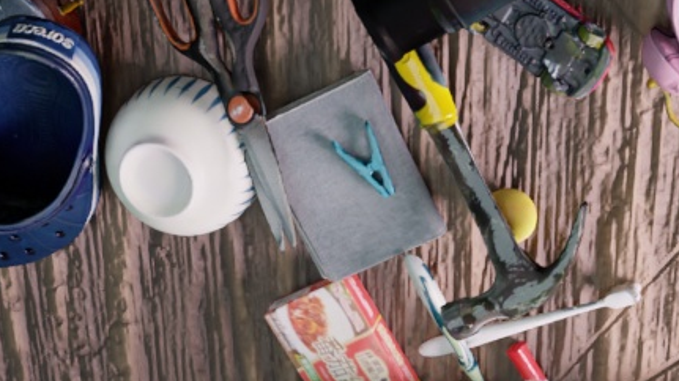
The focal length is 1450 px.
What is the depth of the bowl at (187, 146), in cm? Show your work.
Edge pixels: (178, 75), (178, 236)
Actual span ≈ 11.6 cm
Apparent span = 236 − 75 = 161 px
Depth = focal length × actual span ÷ apparent span = 1450 × 11.6 ÷ 161 = 104.5 cm
